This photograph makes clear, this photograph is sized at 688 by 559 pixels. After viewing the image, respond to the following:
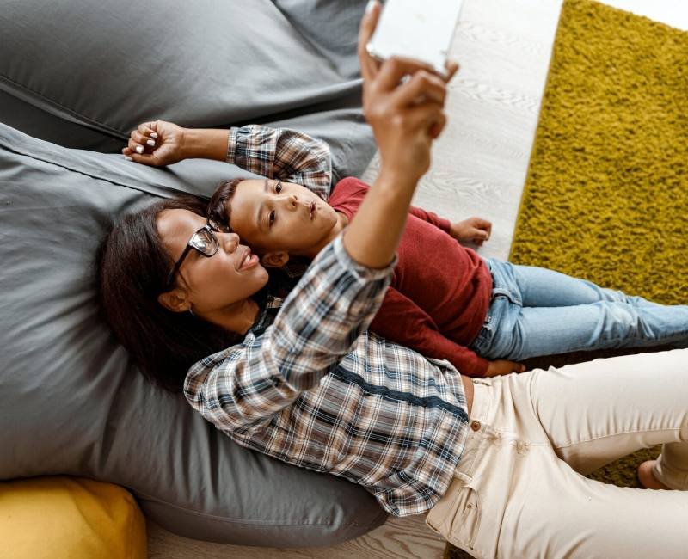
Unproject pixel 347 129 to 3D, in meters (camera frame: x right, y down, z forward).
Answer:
(0.01, -0.35, 1.31)

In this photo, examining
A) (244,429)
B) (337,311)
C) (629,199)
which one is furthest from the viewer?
(629,199)

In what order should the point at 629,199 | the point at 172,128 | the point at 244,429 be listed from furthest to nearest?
the point at 629,199 → the point at 172,128 → the point at 244,429

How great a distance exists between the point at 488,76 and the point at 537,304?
2.41 feet

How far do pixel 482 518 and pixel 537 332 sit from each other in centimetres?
43

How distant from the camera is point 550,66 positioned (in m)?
1.63

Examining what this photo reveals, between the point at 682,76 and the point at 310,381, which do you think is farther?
the point at 682,76

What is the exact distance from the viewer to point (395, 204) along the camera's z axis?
598 mm

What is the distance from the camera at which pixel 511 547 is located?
3.19ft

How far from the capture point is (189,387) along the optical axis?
93 centimetres

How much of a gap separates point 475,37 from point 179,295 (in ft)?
4.06

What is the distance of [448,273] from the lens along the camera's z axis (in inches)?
46.3

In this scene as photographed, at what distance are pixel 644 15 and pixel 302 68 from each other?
3.72ft

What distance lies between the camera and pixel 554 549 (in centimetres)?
95

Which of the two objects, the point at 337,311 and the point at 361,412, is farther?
the point at 361,412

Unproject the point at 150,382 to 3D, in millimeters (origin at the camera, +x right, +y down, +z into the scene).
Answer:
(-353, 188, 1014)

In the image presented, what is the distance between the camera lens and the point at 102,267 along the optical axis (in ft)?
3.29

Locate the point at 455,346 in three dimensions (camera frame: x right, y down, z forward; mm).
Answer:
(235, 141, 1171)

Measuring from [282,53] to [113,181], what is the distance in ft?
1.65

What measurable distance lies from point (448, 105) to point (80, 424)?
4.05 feet

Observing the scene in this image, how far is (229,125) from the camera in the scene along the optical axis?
1.25m

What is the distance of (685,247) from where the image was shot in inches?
56.1

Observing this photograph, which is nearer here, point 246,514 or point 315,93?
point 246,514
